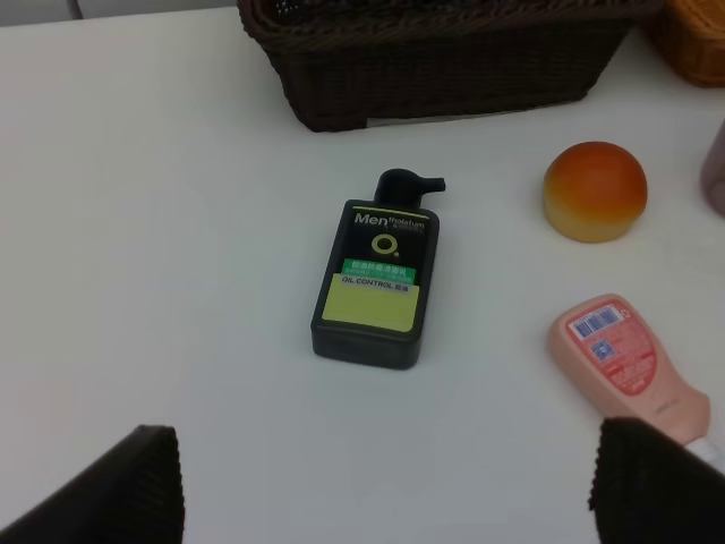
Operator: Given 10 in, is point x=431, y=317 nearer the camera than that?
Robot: No
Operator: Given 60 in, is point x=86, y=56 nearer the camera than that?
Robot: Yes
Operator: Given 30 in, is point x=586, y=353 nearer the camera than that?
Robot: Yes
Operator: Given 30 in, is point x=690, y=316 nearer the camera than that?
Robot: Yes
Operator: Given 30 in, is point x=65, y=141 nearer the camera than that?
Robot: Yes
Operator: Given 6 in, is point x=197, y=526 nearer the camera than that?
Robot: No
